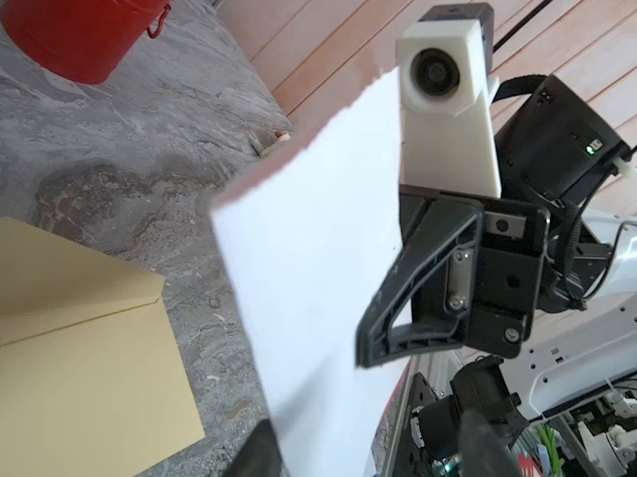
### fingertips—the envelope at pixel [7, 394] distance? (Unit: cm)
Roughly 23.4 centimetres.

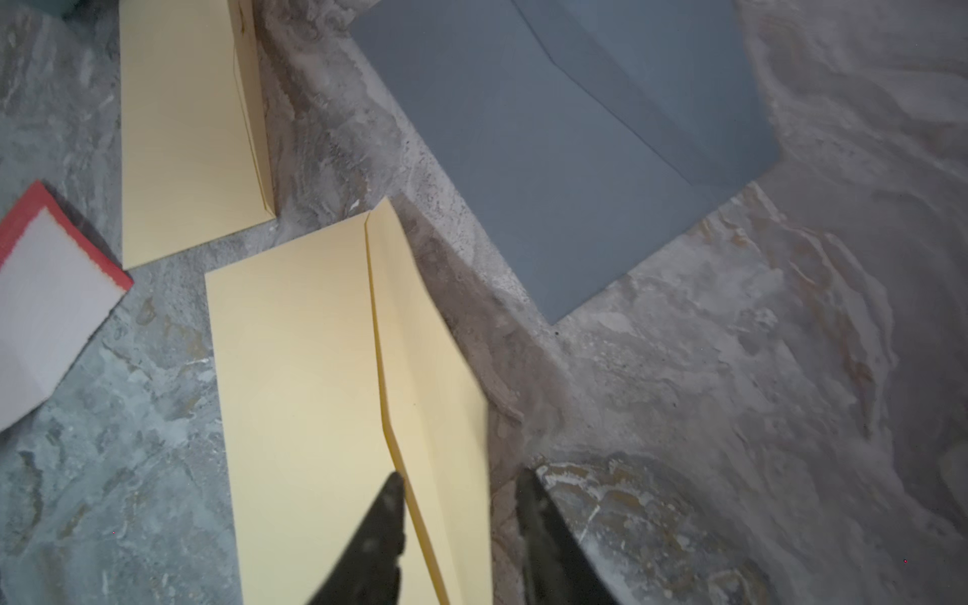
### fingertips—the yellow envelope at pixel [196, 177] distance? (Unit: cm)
Roughly 24.9 centimetres.

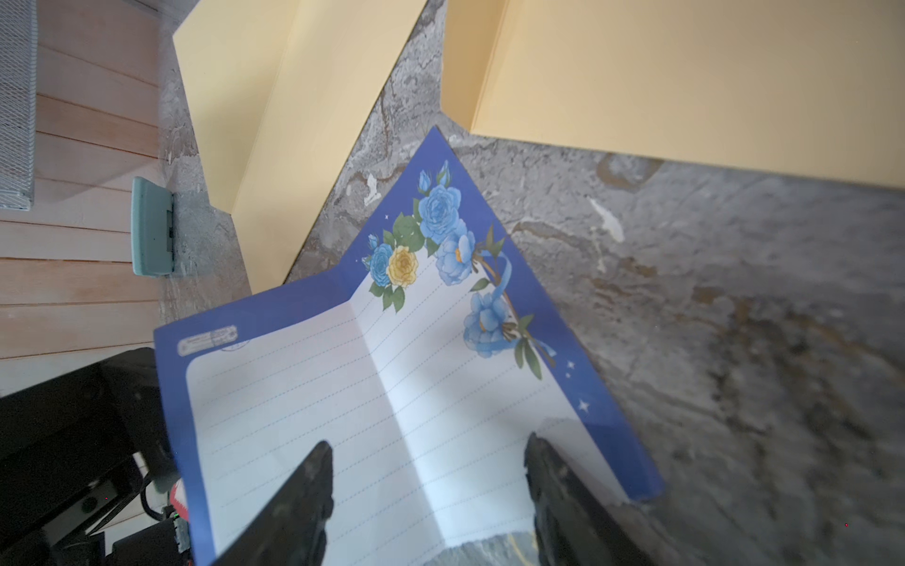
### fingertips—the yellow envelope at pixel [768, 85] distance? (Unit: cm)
Roughly 11.7 centimetres.

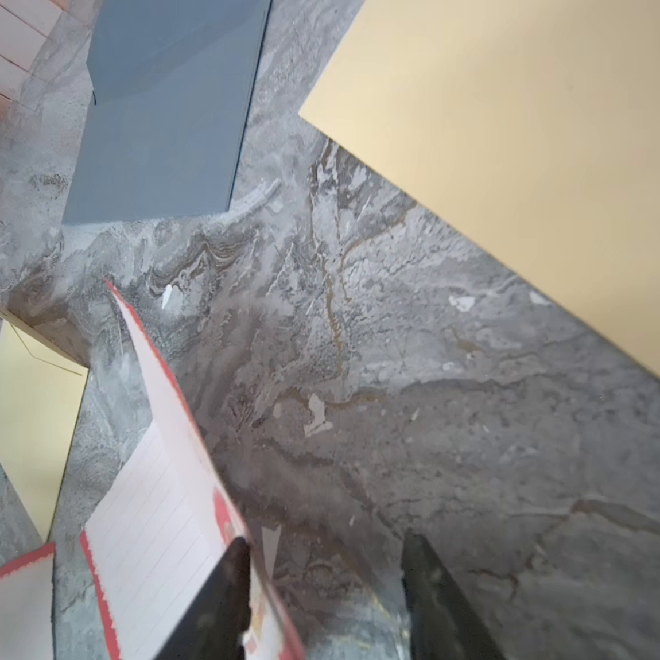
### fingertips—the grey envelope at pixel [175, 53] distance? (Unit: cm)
Roughly 28.6 centimetres.

